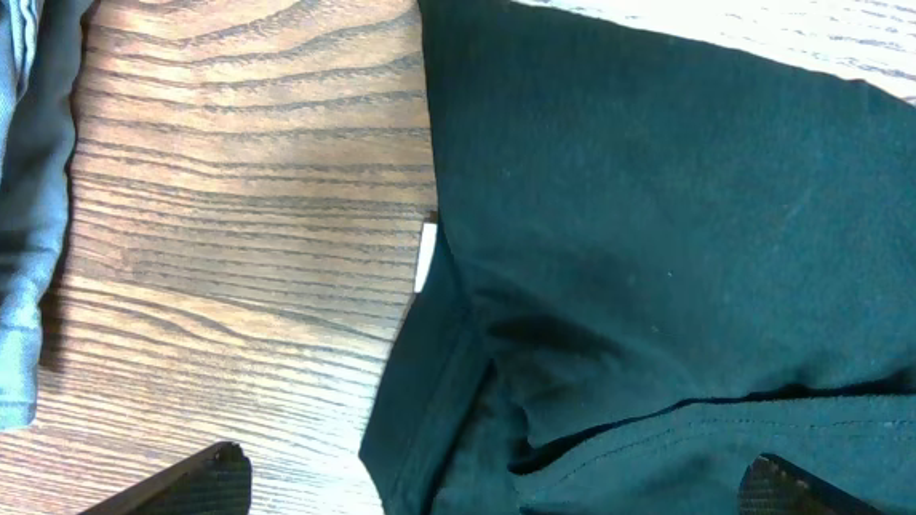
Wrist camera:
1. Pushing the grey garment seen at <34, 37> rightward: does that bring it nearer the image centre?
Yes
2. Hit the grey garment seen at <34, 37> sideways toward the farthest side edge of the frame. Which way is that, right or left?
Right
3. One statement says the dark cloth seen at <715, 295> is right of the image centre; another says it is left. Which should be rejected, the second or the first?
The second
